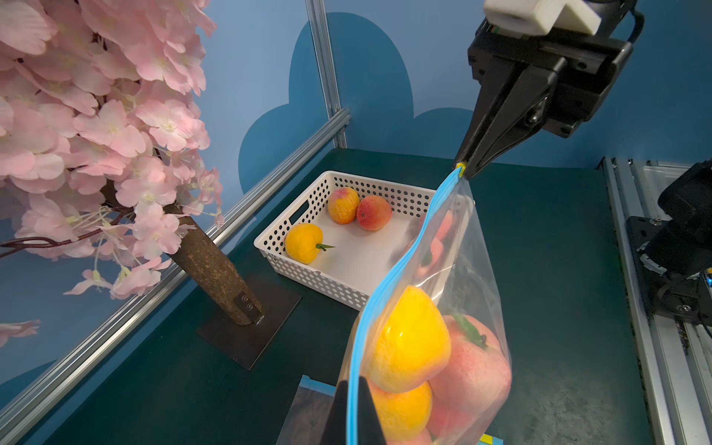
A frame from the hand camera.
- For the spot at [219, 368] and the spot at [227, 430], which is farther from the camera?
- The spot at [219, 368]
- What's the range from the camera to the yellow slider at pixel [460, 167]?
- About 201 mm
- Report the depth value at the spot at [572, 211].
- About 495 mm
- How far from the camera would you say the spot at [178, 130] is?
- About 207 mm
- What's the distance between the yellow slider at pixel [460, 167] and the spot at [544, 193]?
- About 475 mm
